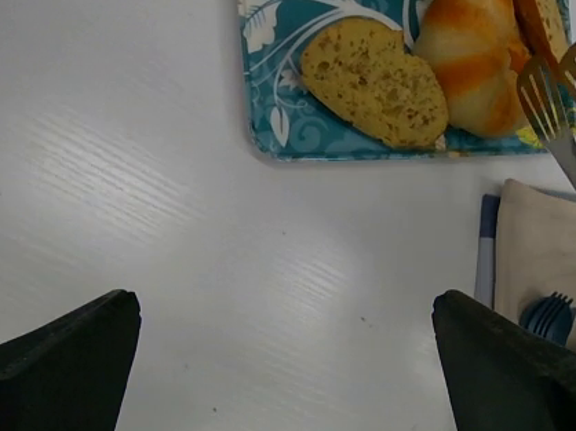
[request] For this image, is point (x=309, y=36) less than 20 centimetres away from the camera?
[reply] no
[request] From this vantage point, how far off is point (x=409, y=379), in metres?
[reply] 0.373 metres
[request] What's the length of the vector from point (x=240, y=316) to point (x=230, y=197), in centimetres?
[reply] 7.5 centimetres
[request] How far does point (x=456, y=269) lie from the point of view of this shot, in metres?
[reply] 0.389 metres
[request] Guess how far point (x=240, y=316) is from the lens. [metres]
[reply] 0.339 metres
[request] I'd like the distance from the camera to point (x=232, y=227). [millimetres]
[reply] 340 millimetres
